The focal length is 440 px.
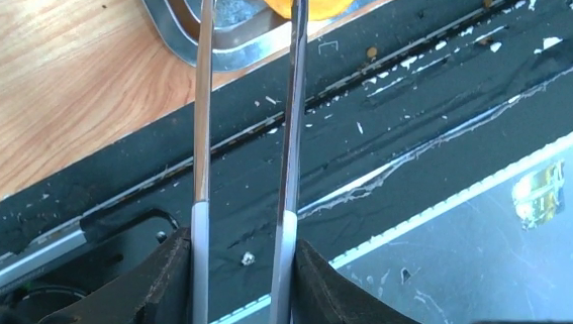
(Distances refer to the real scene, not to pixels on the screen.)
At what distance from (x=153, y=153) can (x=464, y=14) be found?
0.225m

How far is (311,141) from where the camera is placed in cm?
28.8

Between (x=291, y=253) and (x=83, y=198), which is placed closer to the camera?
(x=291, y=253)

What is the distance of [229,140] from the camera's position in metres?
0.280

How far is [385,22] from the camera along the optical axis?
295 mm

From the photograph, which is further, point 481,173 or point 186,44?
point 481,173

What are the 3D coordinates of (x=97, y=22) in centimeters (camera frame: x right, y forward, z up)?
(-9.7, 21.9, 7.2)

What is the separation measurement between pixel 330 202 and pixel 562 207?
8.65 inches

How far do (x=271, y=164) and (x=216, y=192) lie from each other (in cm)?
4.0

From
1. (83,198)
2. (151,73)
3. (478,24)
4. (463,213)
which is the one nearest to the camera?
(151,73)

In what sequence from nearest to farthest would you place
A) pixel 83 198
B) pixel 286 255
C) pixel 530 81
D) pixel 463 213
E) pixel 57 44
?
pixel 286 255 < pixel 57 44 < pixel 83 198 < pixel 530 81 < pixel 463 213

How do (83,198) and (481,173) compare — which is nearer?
(83,198)

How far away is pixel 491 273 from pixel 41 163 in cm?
37.1

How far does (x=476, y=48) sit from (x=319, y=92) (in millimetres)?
107

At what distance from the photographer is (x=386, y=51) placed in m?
0.303

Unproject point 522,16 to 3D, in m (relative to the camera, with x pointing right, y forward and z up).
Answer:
(0.153, 0.305, 0.095)

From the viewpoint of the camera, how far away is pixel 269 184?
28.9cm

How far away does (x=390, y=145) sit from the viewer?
310 millimetres

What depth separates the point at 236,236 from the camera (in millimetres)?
295

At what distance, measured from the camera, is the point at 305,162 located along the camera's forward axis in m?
0.293

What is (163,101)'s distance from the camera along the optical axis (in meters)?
0.246

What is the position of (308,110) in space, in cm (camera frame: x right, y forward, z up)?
(1.3, 28.1, 3.2)

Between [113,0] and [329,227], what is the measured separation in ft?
0.659
